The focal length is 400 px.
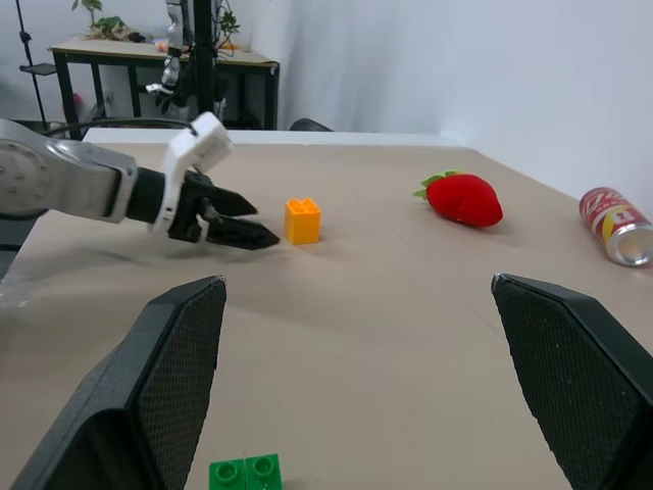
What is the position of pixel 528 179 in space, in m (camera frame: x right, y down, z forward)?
(0.375, -0.121, 0.728)

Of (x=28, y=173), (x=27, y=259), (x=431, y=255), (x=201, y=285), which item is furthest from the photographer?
(x=431, y=255)

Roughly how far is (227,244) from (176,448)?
1.070 ft

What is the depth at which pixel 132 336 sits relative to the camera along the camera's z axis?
67 millimetres

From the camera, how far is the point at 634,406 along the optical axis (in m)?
0.059

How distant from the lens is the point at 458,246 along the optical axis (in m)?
0.456

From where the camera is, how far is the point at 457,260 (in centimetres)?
42.6

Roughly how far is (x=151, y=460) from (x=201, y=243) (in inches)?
14.14

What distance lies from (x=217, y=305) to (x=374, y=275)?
305 millimetres

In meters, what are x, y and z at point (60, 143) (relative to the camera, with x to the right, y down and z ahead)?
(-0.205, -0.081, 0.315)

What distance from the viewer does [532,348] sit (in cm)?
8.4

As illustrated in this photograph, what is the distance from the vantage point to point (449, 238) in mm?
472

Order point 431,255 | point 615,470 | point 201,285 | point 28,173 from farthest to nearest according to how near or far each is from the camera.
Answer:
point 431,255
point 28,173
point 201,285
point 615,470

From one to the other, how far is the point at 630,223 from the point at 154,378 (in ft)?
1.791

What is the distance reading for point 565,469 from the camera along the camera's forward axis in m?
0.074

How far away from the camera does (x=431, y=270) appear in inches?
15.96

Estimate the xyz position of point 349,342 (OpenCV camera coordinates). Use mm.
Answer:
(21, 71, 299)

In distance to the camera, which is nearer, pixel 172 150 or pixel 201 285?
pixel 201 285

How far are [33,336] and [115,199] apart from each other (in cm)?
12.2

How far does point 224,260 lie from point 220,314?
0.296 metres

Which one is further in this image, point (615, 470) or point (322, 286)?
point (322, 286)

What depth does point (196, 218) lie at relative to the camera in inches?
14.93

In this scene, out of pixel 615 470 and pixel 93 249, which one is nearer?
pixel 615 470
